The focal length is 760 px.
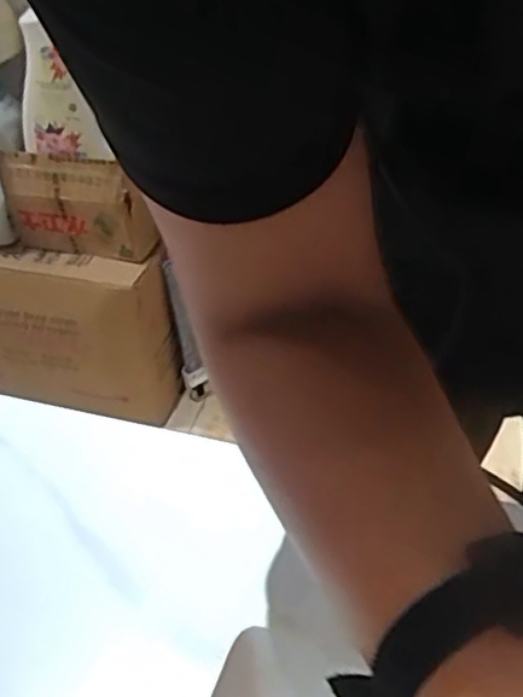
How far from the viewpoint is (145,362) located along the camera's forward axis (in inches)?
59.76

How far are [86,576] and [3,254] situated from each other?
3.718 ft

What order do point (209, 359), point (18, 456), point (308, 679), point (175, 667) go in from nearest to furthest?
point (209, 359) → point (175, 667) → point (308, 679) → point (18, 456)

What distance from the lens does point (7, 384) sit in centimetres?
153.5

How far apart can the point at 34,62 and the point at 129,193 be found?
26.7cm

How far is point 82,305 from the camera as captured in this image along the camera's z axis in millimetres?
1473

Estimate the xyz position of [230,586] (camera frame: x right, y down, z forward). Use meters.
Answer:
(-0.019, 0.147, 0.466)

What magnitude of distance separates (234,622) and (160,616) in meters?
0.050

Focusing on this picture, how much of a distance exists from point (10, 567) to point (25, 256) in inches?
43.18

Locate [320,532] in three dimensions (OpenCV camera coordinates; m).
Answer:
(0.023, 0.071, 0.290)

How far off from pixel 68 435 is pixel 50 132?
93.1 cm

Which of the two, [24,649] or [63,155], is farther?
[63,155]

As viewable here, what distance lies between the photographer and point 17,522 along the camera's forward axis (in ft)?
1.689

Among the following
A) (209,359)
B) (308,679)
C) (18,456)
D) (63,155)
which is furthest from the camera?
(63,155)

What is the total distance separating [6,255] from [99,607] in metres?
1.156

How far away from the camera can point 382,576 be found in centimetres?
27.1

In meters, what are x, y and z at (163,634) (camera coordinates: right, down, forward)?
(-0.058, 0.170, 0.448)

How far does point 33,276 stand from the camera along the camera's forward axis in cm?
149.1

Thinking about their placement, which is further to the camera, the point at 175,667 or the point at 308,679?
the point at 308,679

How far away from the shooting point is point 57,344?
1501 mm

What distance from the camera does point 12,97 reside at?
1.425 metres

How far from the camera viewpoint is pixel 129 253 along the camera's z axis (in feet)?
4.608

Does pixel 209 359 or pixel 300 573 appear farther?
pixel 300 573
